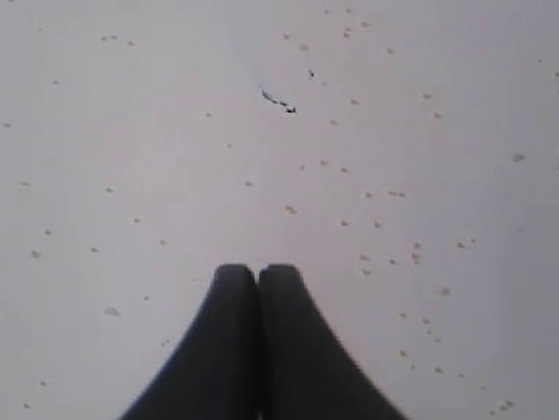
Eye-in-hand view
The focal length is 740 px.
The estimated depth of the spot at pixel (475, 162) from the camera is 27 centimeters.
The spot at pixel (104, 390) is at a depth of 30 centimeters.
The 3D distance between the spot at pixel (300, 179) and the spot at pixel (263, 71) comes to 4 centimeters.
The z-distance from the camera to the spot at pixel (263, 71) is 28 centimeters.
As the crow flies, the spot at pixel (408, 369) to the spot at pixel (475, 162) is 8 centimeters.
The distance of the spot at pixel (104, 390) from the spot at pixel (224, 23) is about 15 centimeters.
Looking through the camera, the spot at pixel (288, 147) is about 28 centimeters away.
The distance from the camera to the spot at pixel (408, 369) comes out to 28 centimeters.
